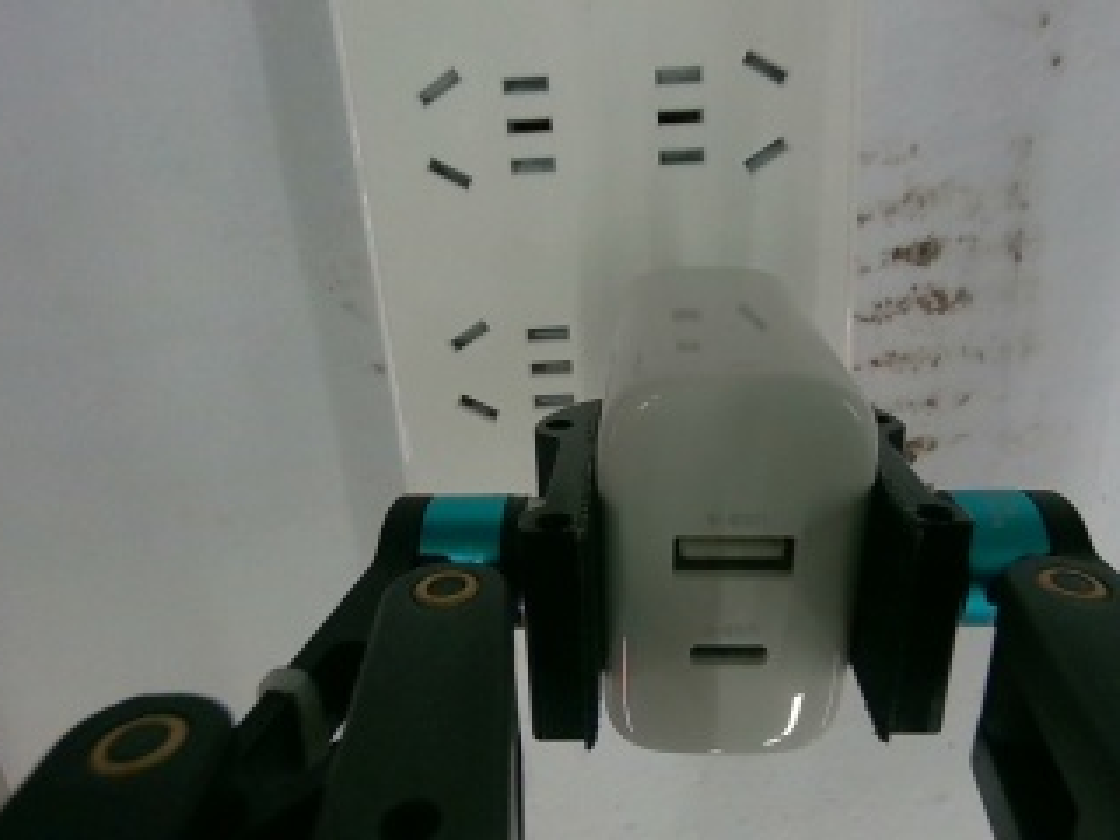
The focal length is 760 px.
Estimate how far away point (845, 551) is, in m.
0.087
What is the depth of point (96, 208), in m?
0.158
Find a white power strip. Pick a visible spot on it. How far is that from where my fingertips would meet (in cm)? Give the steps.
Where the fingertips would meet: at (692, 463), depth ≈ 11.2 cm
White power strip: at (603, 141), depth ≈ 12.8 cm
Forward = object depth − fingertip depth = 12.8 − 11.2 = 1.6 cm
Right of the fingertips ≈ -1.4 cm
Down from the fingertips ≈ -5.3 cm
Distance = √(forward² + right² + down²) = √(1.6² + (-1.4)² + (-5.3)²) = 5.7 cm
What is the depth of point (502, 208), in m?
0.131
